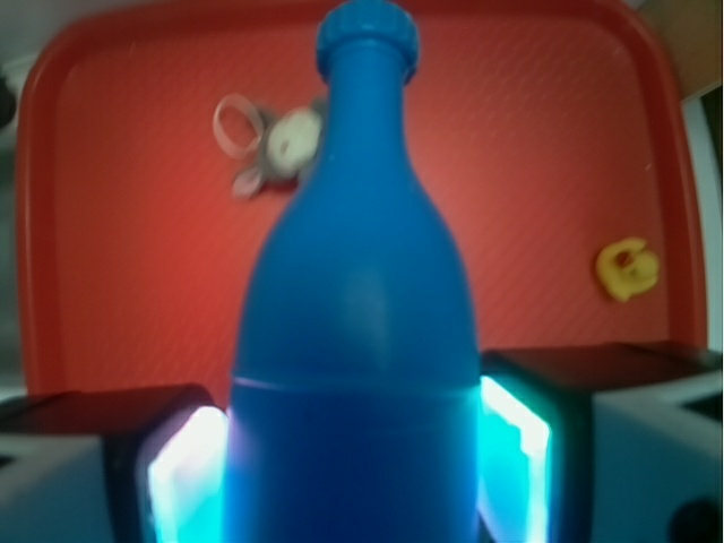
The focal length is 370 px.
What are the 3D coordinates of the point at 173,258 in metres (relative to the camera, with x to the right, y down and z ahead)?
(-0.101, -0.011, 0.220)

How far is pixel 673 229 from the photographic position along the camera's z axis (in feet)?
0.680

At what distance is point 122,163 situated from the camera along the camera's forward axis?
221 millimetres

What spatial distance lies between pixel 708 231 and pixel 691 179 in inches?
1.73

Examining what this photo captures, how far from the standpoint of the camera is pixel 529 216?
0.705 ft

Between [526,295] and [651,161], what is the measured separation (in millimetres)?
116

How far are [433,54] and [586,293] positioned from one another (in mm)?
168

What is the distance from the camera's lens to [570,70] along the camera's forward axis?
21.5cm

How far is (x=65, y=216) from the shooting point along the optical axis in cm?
22.2

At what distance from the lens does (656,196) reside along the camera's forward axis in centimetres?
21.3

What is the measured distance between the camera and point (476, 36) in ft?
0.710

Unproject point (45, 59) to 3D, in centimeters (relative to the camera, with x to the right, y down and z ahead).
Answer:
(-19.1, -13.9, 21.4)

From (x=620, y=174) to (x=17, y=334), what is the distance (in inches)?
15.46

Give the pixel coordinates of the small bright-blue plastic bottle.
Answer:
[352,327]

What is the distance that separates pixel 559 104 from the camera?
215 millimetres
